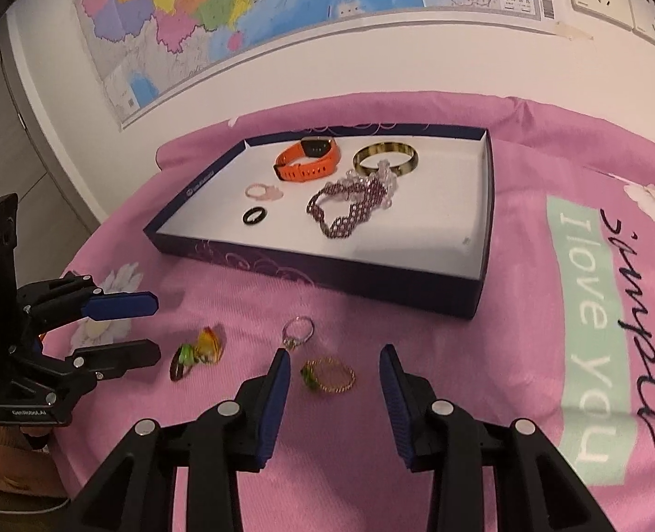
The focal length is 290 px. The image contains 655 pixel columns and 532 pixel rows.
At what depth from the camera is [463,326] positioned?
129mm

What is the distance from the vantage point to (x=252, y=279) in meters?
0.20

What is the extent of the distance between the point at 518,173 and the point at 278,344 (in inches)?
9.25

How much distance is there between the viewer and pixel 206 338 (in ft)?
0.52

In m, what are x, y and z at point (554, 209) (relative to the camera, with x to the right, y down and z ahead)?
(0.169, -0.046, 0.160)

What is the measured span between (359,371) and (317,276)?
0.195 feet

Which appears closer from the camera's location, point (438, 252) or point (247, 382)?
point (247, 382)

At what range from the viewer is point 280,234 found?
22.1 cm

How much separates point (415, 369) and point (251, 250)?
11.7 centimetres

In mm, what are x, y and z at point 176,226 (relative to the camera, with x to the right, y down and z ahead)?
(-161, -44, 271)

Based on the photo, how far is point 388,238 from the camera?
7.35 inches

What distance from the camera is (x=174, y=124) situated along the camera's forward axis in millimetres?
501

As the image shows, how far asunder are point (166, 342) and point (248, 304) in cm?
7.1

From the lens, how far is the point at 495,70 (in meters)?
0.23

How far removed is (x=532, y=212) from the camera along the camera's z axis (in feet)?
0.55

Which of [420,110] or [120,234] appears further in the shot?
[120,234]

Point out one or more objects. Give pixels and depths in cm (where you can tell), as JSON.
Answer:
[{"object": "silver ring", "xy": [300, 331]}, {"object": "pink ring", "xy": [263, 191]}, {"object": "gold bangle", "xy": [385, 160]}, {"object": "navy tray", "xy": [332, 275], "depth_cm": 15.5}, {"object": "black ring", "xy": [256, 215]}, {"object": "green stone", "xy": [331, 375], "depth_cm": 13.3}]

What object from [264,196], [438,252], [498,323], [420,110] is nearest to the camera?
[498,323]
